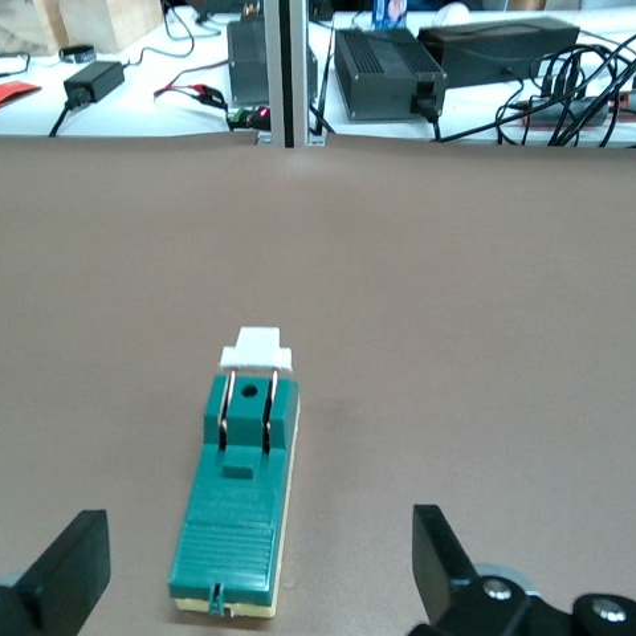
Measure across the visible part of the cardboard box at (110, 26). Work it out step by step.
True size ≈ 17.4 cm
Edge pixels: (65, 26), (155, 26)
Size in pixels = 155 - 65 = 90 px
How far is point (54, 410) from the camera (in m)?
0.310
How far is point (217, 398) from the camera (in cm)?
25.6
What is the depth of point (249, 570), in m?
0.209
